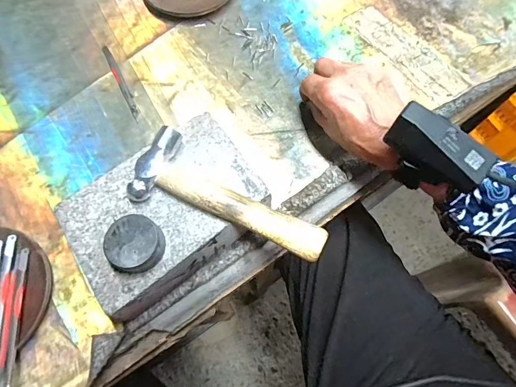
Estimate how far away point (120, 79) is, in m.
0.389
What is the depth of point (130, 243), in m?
0.246
